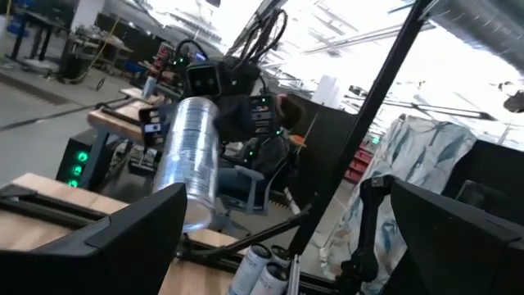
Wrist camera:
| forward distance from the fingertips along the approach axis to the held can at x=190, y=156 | 11.5 cm |
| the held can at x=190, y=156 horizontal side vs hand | left |
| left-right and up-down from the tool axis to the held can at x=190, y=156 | 7.3 cm to the left, 2.7 cm down |
